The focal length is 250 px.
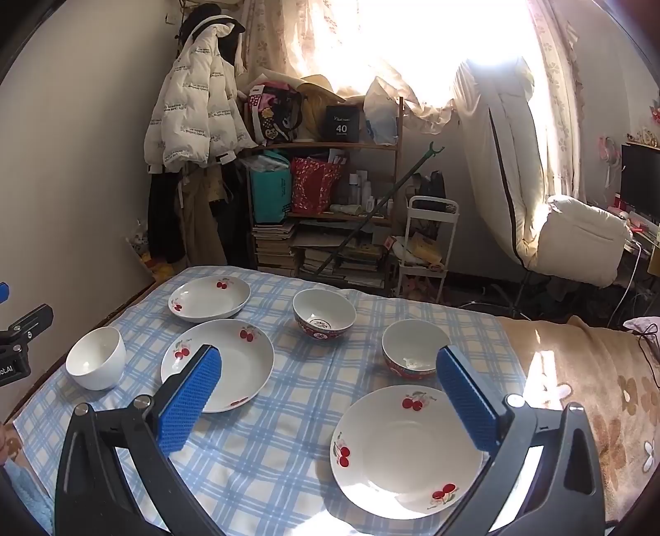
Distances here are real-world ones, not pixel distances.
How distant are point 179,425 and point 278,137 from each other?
116.8cm

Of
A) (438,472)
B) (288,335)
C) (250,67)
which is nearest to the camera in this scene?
(438,472)

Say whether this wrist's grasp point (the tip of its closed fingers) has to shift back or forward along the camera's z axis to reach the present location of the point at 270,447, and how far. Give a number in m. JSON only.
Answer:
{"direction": "forward", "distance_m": 0.127}

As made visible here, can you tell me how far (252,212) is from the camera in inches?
45.17

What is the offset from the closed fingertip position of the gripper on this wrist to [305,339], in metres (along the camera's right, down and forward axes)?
(-0.043, 0.078, 0.301)

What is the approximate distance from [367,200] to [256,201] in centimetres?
51.0

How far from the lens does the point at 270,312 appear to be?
496mm

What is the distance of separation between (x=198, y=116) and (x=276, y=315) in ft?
2.647

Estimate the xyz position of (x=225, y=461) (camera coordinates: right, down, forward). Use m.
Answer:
(-0.126, 0.227, 0.226)

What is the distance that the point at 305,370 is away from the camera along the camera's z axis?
366 mm

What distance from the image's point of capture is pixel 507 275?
4.196 ft

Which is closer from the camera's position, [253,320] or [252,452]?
[252,452]

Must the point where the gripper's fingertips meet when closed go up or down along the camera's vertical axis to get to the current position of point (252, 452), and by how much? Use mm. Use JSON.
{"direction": "down", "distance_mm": 183}

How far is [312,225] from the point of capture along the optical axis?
1.225m

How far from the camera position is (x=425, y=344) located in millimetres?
388

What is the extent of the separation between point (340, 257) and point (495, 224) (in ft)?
2.421

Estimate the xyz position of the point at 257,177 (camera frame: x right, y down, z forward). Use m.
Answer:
(-0.309, -0.415, 1.014)

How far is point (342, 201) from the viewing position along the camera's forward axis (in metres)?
1.164

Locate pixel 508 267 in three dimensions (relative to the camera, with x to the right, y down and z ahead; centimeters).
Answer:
(108.2, -3.6, 125.9)

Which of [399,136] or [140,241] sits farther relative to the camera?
[140,241]

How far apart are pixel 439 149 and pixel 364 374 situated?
3.057ft

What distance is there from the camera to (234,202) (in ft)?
4.046

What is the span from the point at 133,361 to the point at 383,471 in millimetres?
445

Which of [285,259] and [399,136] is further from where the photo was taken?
[285,259]

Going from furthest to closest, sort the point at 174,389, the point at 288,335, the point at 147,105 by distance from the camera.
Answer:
1. the point at 147,105
2. the point at 288,335
3. the point at 174,389

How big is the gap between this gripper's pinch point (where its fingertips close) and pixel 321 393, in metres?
0.239

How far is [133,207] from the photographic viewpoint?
3.273 feet
